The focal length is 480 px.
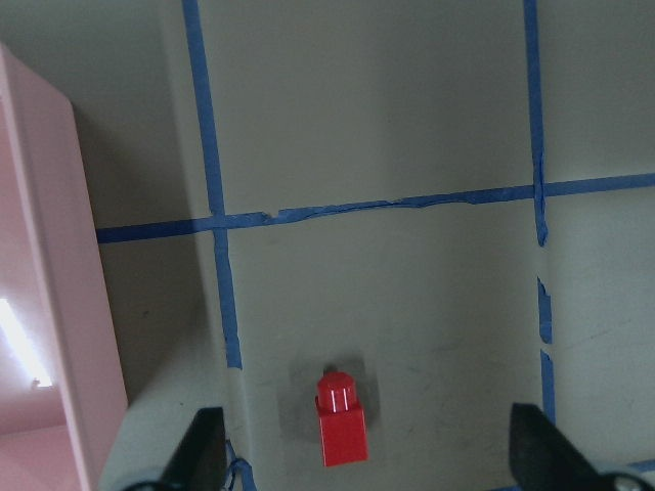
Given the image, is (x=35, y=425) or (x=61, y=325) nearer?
(x=61, y=325)

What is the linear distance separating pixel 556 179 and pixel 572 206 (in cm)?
2.5

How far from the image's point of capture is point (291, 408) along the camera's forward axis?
349 mm

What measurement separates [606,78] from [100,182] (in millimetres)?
368

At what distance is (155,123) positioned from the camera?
31.4 cm

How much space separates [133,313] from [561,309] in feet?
1.040

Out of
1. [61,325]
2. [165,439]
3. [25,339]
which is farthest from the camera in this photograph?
[165,439]

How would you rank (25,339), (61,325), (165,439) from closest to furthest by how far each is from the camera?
(61,325)
(25,339)
(165,439)

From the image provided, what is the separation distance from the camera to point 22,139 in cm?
21.7

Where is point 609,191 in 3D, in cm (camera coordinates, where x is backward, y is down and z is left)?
(-36.3, -4.1, -21.4)

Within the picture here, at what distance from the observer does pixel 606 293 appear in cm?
37.3

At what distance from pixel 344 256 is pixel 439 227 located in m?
0.073

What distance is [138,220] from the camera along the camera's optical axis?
0.320 m

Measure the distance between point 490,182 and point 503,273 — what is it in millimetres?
69

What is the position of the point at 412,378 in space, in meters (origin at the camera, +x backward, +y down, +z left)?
(-0.359, 0.101, -0.063)

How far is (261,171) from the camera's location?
32.7 cm

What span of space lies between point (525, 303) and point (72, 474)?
322mm

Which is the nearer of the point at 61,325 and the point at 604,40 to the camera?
the point at 61,325

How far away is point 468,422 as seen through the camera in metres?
0.369

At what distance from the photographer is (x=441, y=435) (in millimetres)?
367

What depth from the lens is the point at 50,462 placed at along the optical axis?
0.923 feet

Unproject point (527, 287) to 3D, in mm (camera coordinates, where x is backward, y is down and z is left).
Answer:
(-363, 32, -151)

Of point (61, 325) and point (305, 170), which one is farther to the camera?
point (305, 170)
